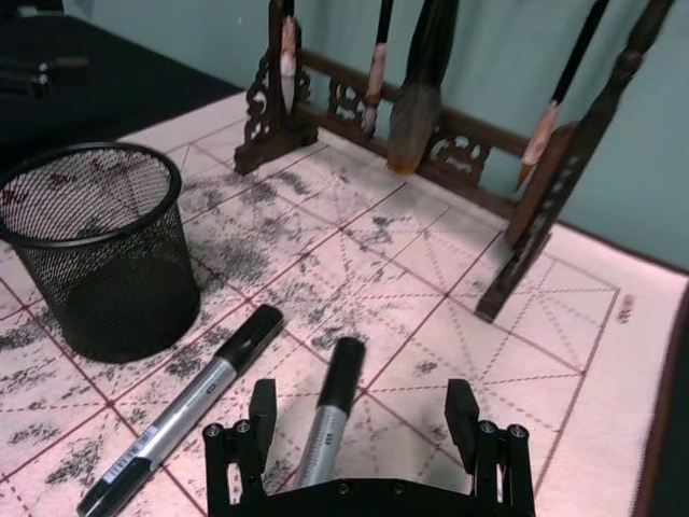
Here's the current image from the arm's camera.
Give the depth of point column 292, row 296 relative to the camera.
Maybe 298 millimeters.
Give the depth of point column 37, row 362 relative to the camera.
Maybe 246 millimeters.
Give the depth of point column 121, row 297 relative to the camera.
Maybe 218 millimeters.
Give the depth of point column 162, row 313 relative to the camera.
Maybe 244 millimeters.
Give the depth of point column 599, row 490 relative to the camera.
Maybe 220 millimeters.
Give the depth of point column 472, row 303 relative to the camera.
Maybe 307 millimeters.
